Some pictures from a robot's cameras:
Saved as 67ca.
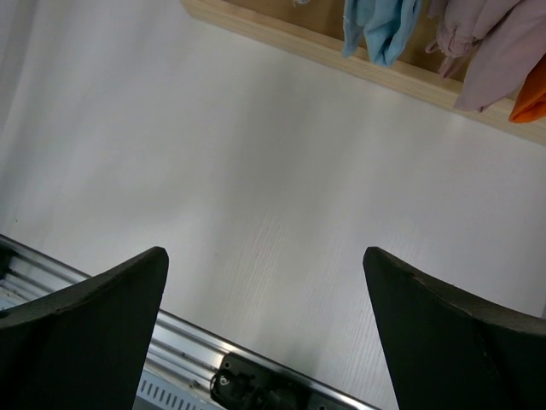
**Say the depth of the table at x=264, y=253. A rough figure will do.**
Approx. 485 mm

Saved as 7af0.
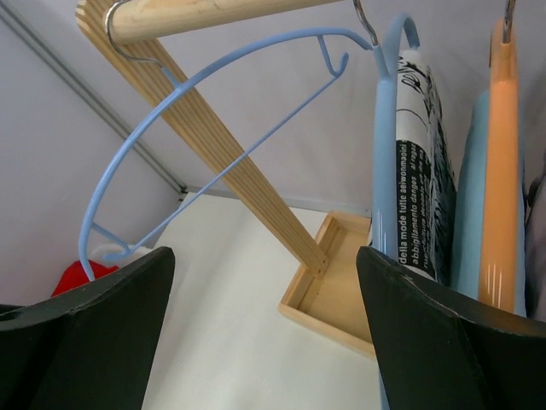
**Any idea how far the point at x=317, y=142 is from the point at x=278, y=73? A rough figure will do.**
Approx. 155 mm

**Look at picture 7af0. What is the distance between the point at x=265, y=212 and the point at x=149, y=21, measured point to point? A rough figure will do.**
Approx. 299 mm

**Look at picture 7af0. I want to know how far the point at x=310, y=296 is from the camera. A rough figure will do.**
Approx. 666 mm

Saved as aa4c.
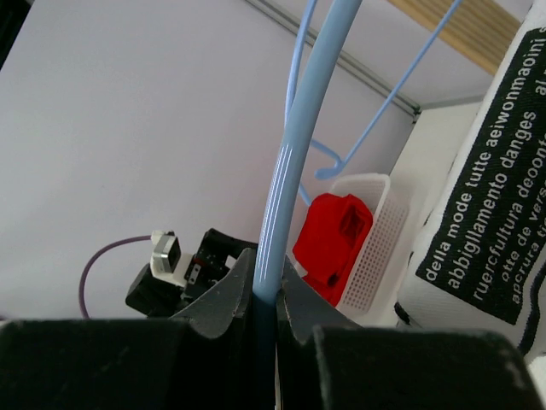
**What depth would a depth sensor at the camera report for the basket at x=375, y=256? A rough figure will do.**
Approx. 726 mm

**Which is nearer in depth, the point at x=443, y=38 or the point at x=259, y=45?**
The point at x=443, y=38

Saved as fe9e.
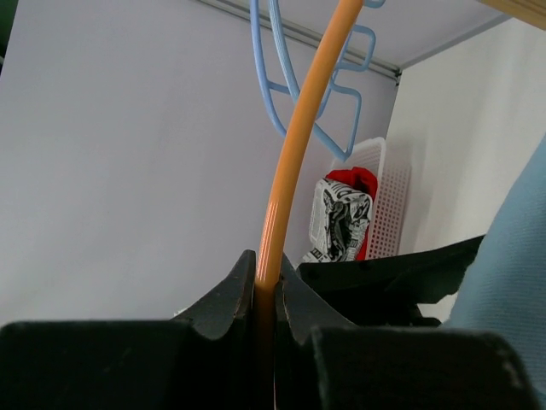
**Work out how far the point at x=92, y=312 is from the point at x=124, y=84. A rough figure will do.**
Approx. 561 mm

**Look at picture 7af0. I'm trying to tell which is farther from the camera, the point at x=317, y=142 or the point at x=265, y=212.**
The point at x=317, y=142

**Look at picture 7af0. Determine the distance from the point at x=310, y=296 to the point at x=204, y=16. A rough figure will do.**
Approx. 557 mm

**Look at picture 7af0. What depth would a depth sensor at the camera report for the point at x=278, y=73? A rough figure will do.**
Approx. 531 mm

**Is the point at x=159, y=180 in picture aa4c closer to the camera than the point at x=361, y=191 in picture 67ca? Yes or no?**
No

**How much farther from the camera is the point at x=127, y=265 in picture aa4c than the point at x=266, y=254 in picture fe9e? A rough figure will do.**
753 mm

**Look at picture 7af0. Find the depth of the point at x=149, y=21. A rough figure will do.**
Approx. 241 mm

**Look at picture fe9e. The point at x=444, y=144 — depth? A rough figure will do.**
Approx. 688 mm

